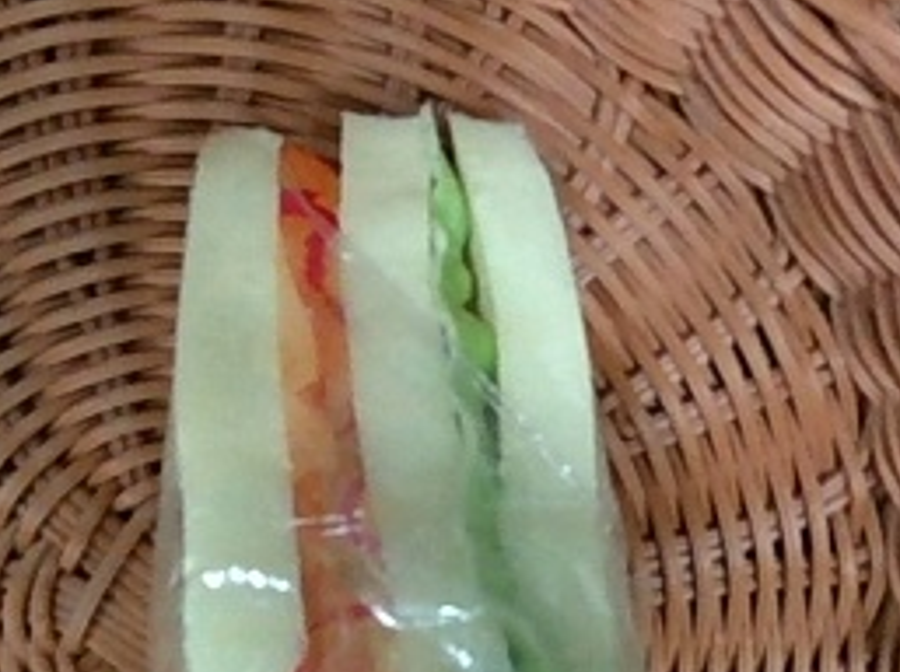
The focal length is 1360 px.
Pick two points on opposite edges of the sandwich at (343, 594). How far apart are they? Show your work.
Physical size ≈ 4.8 cm
Opposite edges: (181, 600), (625, 584)
Apparent size = √((625 - 181)² + (600 - 584)²) = 444 px
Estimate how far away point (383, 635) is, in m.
0.140
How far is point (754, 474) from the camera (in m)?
0.209
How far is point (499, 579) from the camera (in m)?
0.145
